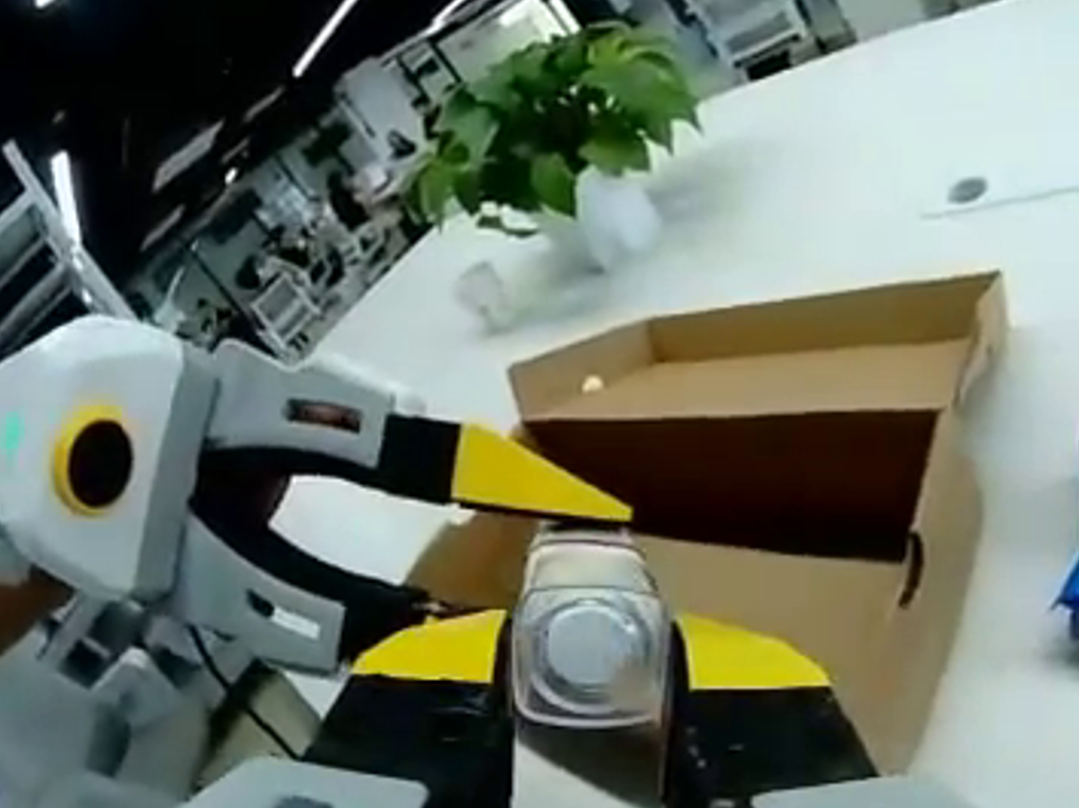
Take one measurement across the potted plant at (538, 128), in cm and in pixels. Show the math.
Real span ≈ 24.2 cm
Edges: (450, 95), (644, 169)
Span in the image = sqrt((644 - 450)^2 + (169 - 95)^2) = 208 px
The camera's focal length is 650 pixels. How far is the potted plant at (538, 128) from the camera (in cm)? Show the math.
Depth = focal length * real span / span in the image = 650 * 24.2 / 208 = 75.6 cm
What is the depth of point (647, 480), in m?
0.390
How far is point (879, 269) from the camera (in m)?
0.485
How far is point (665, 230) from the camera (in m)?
0.822
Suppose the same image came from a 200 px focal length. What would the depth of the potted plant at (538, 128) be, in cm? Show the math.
Depth = focal length * real span / span in the image = 200 * 24.2 / 208 = 23.3 cm
